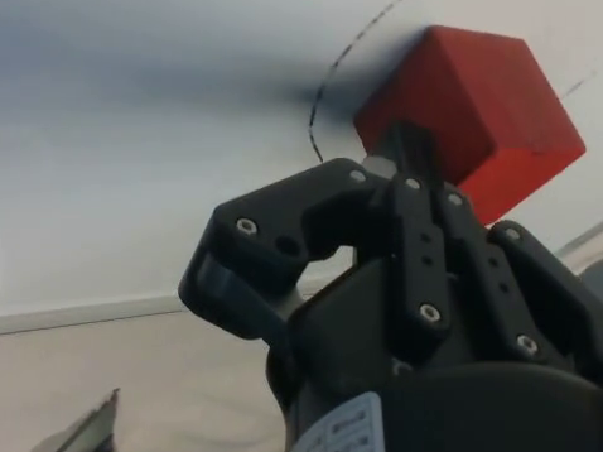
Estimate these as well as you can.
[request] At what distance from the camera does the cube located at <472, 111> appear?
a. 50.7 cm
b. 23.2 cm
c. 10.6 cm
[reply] b.
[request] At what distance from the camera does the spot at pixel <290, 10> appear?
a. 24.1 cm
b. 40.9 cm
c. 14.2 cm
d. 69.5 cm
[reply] a.
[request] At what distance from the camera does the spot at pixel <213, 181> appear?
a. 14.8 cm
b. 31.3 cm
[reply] b.
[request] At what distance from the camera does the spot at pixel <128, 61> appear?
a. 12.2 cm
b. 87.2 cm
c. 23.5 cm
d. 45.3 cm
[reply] c.
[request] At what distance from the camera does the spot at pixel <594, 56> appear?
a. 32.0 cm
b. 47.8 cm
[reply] a.
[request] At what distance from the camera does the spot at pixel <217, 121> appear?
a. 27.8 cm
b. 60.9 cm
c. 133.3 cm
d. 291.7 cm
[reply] a.
